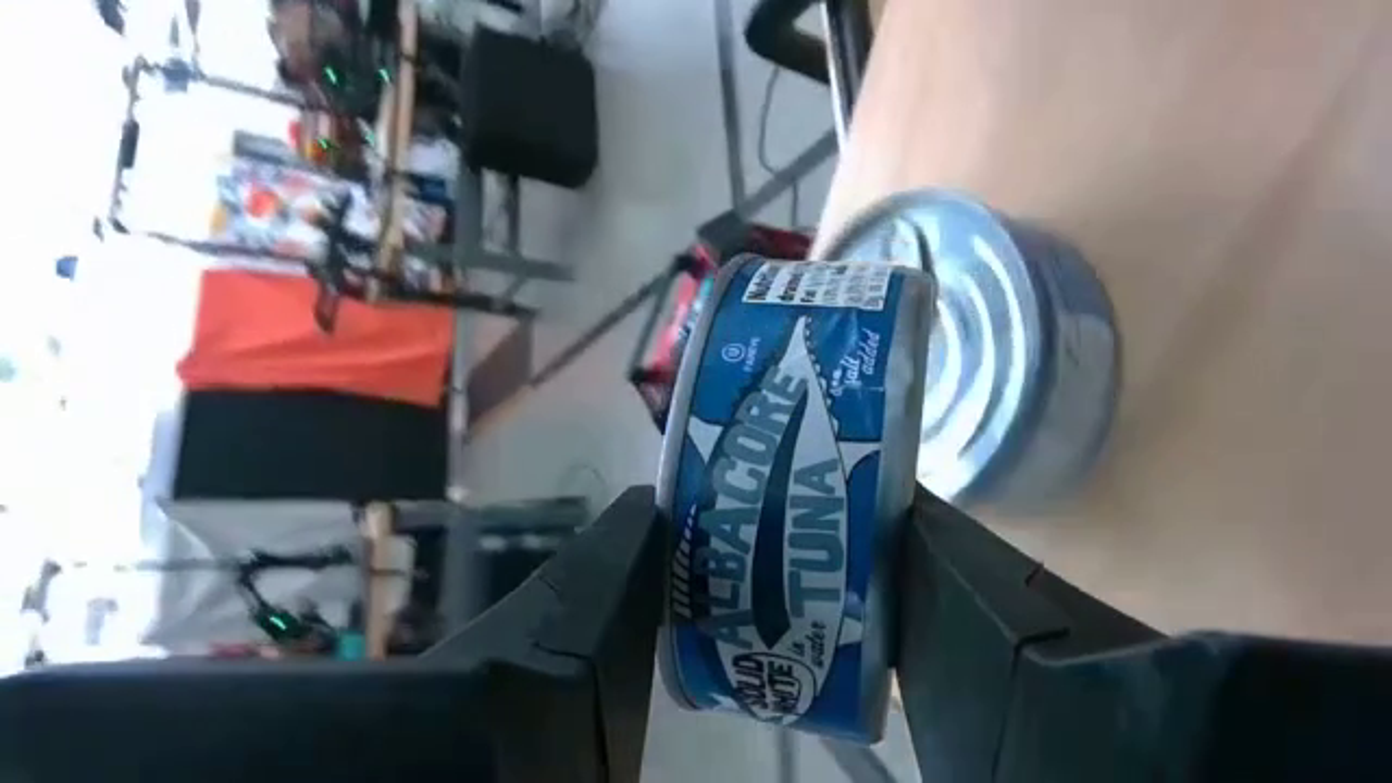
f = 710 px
**Hey, how wide's the blue-labelled can @ x=790, y=444 (cm)? No need to be exact. Return JSON.**
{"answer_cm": 3}

**Which has the larger depth value, the smooth silver-blue-topped round tin @ x=1023, y=383 or the blue-labelled can @ x=790, y=444? Return JSON.**
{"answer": "smooth silver-blue-topped round tin"}

**What is the longest dimension of the blue-labelled can @ x=790, y=444 (cm)? No need to be exact. Return JSON.**
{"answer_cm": 6}

**What distance is there between the smooth silver-blue-topped round tin @ x=1023, y=383 and the blue-labelled can @ x=790, y=444 (cm)? No need to be exact. Return JSON.**
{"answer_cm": 9}

